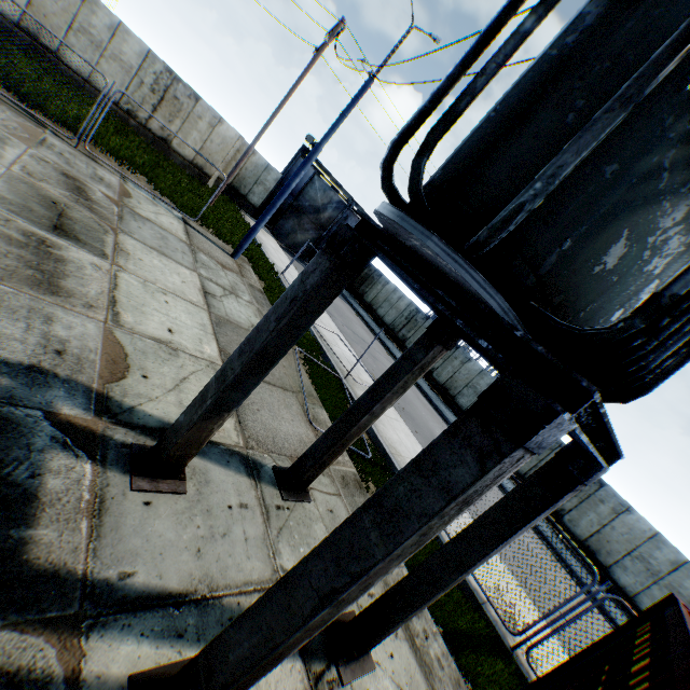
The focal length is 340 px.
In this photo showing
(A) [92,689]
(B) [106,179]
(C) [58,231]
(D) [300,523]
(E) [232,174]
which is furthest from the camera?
(E) [232,174]

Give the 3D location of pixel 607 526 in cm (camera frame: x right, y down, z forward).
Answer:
(1228, 850, 1614)

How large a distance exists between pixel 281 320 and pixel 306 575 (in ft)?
6.75

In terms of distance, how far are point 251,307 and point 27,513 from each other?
8.03 m

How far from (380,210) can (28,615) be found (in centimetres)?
375

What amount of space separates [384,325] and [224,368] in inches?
1031

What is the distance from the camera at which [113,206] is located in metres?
8.88

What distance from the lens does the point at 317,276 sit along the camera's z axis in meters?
3.20

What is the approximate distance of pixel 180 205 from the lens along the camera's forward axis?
13.9 metres

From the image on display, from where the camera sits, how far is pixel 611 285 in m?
2.66

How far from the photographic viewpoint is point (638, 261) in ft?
8.56

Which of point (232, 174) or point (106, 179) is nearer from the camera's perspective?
point (106, 179)

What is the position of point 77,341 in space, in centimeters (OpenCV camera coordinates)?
(-360, -5, 463)

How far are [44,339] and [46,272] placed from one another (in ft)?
5.27

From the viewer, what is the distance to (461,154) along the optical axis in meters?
2.20

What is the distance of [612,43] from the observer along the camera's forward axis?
71.7 inches

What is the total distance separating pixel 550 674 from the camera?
4.02 m

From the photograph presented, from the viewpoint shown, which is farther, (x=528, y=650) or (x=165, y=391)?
(x=528, y=650)

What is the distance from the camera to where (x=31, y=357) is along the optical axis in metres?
3.97

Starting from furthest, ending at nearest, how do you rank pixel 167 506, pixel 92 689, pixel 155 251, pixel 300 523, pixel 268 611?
pixel 155 251
pixel 300 523
pixel 167 506
pixel 92 689
pixel 268 611

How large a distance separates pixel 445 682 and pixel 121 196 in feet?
41.8

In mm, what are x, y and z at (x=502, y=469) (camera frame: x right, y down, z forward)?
(809, 638, 1768)

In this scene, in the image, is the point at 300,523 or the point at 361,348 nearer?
the point at 300,523
